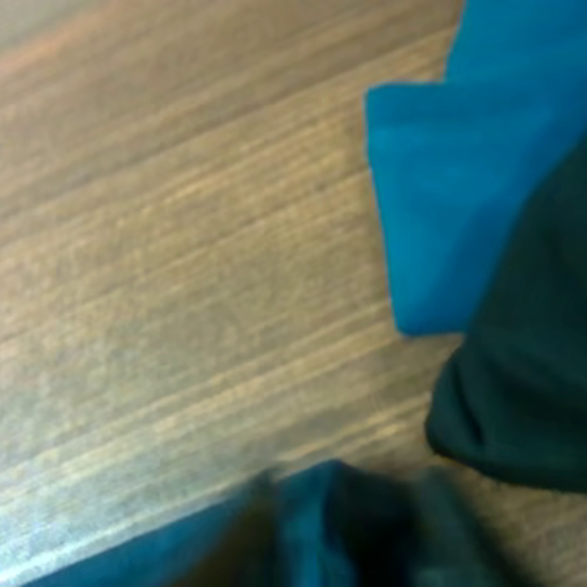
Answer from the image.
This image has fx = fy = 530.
Prompt: to point at the royal blue garment located at (472, 132) how must the gripper move in left right and up down
Options: left: 1.2 inches; down: 2.0 inches | right: 1.2 inches; down: 2.0 inches | right: 1.2 inches; up: 2.0 inches | left: 1.2 inches; up: 2.0 inches
Response: right: 1.2 inches; up: 2.0 inches

Prompt: Would a 2 inches advance of the TCP along its approach vector fall short of the royal blue garment located at (472, 132)?
Options: Yes | No
Response: Yes

